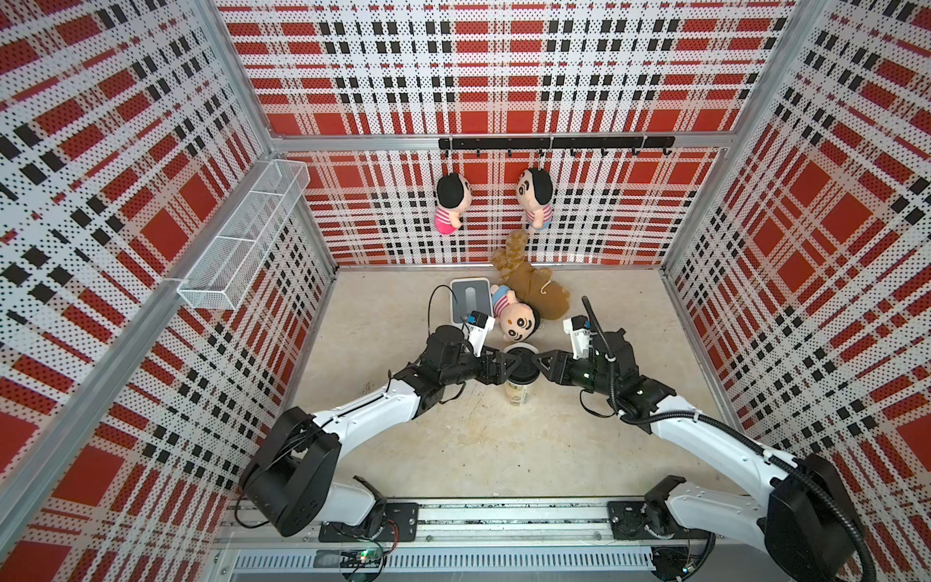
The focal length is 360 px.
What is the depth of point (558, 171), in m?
1.017
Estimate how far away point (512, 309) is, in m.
1.002
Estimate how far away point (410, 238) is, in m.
1.208
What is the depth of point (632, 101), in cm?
85.7
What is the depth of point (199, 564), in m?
0.699
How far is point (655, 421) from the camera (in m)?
0.564
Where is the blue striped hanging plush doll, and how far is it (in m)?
(534, 188), 0.933 m
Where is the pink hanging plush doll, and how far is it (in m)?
(453, 193), 0.959 m
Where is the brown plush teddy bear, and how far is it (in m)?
(532, 285), 1.034 m
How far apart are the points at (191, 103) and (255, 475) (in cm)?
71.3
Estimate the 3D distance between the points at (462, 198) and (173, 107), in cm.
59.3
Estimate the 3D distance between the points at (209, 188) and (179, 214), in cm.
10.3
